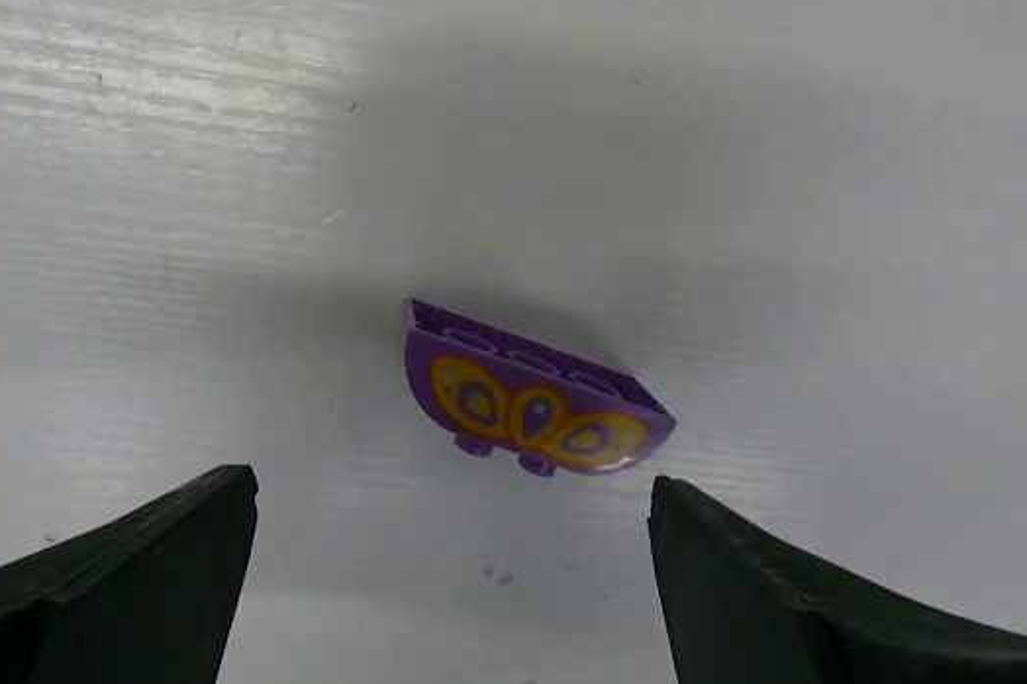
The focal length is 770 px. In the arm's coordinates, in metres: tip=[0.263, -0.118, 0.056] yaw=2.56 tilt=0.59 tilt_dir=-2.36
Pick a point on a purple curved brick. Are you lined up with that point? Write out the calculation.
Purple curved brick: pixel (528, 406)
Going straight down, the gripper lands at: (428, 411)
Gap right in the image ≈ 0.019 m
Gap up in the image ≈ 0.011 m
Image right, in the arm's axes = (cos(yaw), sin(yaw)) = (cos(2.56), sin(2.56)) = (-0.836, 0.549)
Image up, in the arm's axes = (-sin(yaw), cos(yaw)) = (-0.549, -0.836)
Move = gap right * image right + gap up * image up = 0.019 * (-0.836, 0.549) + 0.011 * (-0.549, -0.836) = (-0.022, 0.001) m
Target = tip + move = (0.263, -0.118) + (-0.022, 0.001) = (0.241, -0.117) m
Distance to move = sqrt((-0.022)^2 + 0.001^2) = 0.022 m
Lined up (within 0.02 m)? 0.022 >= 0.02, so no
